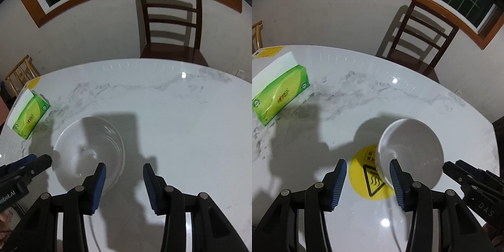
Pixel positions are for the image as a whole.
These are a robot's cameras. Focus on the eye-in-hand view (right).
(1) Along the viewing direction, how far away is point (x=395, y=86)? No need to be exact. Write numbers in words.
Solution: twenty-nine centimetres
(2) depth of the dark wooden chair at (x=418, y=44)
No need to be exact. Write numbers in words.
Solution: seventy-two centimetres
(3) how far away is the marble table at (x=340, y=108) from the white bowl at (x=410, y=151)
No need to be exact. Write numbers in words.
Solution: sixteen centimetres
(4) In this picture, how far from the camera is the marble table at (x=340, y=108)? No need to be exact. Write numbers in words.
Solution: twenty-two centimetres
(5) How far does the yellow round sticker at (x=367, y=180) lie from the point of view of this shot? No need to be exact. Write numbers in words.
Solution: eighteen centimetres
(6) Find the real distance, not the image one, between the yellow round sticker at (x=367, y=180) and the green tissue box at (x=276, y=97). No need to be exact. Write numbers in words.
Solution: twenty-two centimetres
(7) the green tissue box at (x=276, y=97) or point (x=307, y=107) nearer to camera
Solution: the green tissue box at (x=276, y=97)
